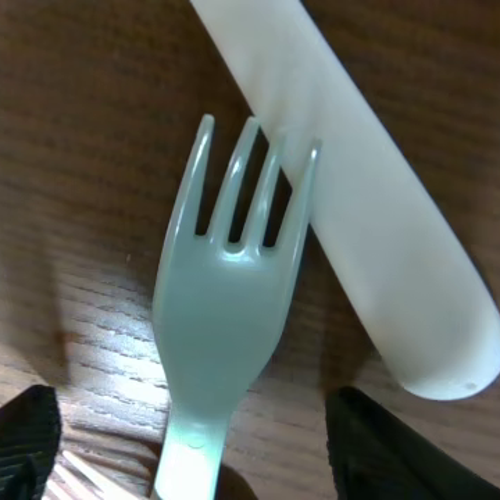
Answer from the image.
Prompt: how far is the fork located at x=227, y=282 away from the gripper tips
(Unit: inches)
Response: 1.2 inches

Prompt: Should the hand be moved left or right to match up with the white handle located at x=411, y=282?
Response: right

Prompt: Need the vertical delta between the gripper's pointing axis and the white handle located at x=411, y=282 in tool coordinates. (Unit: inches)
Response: up: 1.2 inches

